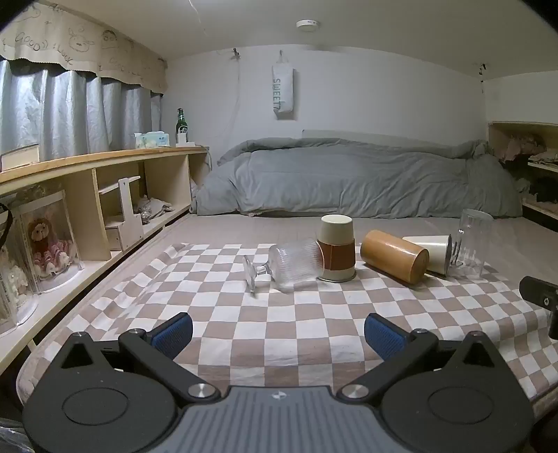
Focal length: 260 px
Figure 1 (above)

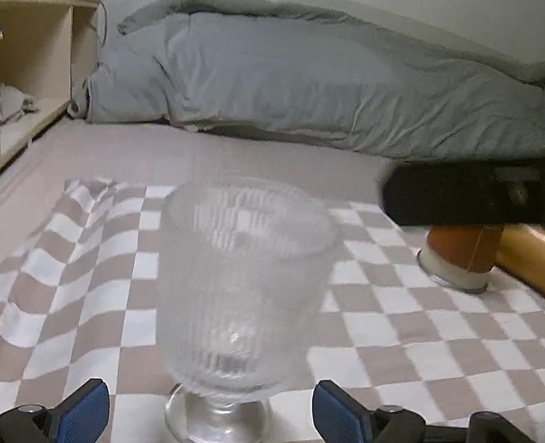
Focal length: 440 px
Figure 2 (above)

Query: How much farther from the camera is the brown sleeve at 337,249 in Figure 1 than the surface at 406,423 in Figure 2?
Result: 13.3 in.
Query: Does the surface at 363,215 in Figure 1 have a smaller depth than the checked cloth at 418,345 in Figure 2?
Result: No.
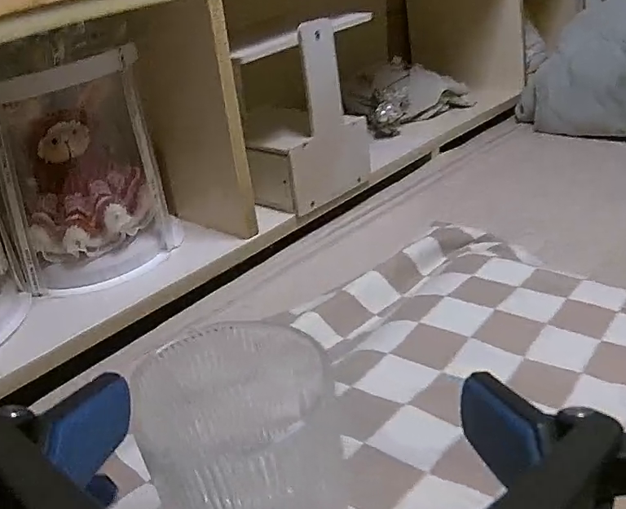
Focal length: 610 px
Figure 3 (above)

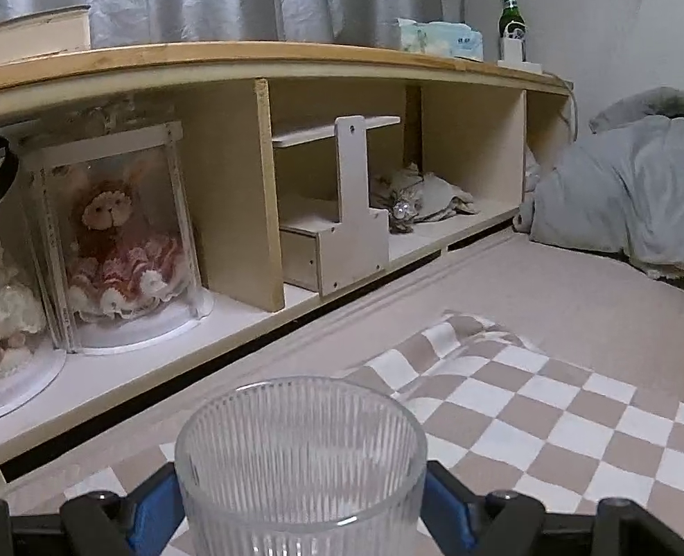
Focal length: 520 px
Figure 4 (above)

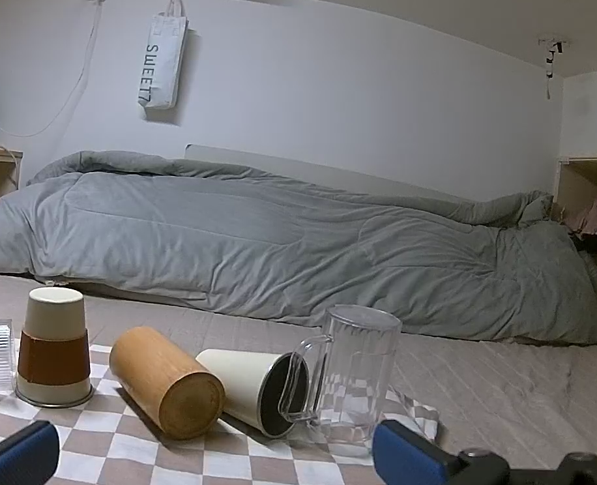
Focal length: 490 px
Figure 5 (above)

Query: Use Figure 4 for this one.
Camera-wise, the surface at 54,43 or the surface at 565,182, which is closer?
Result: The surface at 54,43.
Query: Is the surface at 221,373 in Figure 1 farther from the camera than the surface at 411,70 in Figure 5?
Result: No.
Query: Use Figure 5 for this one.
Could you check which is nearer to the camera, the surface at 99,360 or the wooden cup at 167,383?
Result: The wooden cup at 167,383.
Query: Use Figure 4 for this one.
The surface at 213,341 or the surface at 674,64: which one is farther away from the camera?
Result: The surface at 674,64.
